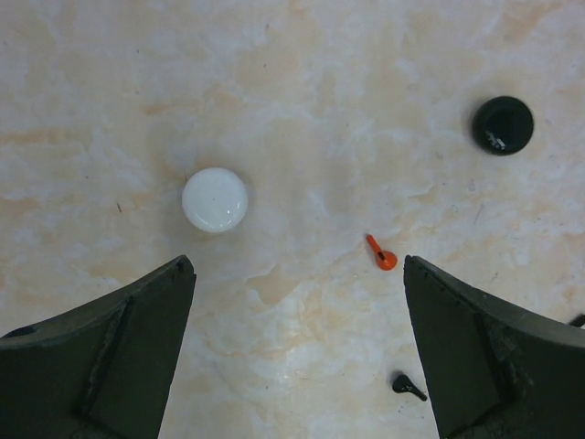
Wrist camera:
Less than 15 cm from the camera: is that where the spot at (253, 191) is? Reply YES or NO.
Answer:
NO
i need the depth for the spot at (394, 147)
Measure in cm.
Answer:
The depth is 29.8 cm.
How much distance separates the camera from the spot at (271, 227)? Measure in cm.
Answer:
The depth is 28.9 cm.
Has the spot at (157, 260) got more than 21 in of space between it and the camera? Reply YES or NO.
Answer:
NO
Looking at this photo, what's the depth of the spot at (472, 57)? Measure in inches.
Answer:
Approximately 12.0 in.
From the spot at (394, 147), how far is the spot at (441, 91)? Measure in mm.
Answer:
They're about 64 mm apart.
